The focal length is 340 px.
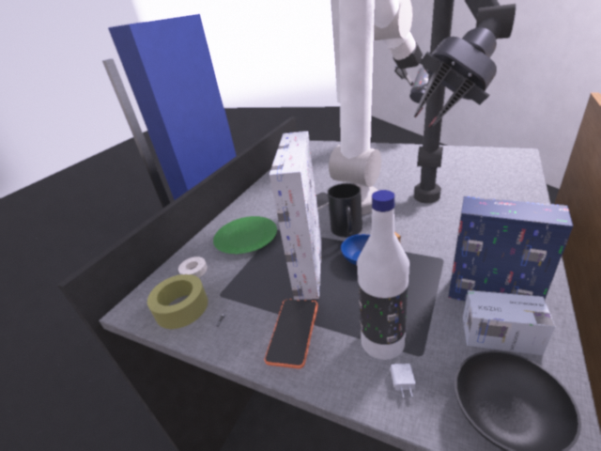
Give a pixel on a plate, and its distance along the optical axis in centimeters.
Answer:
[244,235], 94.9 centimeters

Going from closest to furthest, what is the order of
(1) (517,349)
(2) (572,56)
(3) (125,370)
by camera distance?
1. (1) (517,349)
2. (3) (125,370)
3. (2) (572,56)

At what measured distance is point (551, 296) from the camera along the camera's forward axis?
645mm

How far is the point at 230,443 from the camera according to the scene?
1.340m

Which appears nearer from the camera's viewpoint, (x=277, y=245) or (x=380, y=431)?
(x=380, y=431)

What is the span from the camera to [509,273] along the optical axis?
0.588m

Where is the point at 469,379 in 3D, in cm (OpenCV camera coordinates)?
(25.7, 23.4, 51.8)

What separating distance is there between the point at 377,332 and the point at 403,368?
0.072 m

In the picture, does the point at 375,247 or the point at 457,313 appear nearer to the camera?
the point at 375,247

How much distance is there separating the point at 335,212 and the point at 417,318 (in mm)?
324

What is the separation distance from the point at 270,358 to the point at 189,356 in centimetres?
16.3

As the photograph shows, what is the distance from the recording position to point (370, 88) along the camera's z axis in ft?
2.729

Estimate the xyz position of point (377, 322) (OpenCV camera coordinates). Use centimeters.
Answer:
(12.0, 15.3, 53.4)

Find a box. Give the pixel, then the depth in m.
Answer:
(298, 213), 0.602 m

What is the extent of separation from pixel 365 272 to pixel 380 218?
8.9 cm

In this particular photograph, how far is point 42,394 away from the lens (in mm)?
1641

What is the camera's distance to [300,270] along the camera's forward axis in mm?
676

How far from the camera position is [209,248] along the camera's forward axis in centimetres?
92.6

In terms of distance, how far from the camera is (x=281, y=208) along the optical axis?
59.8cm
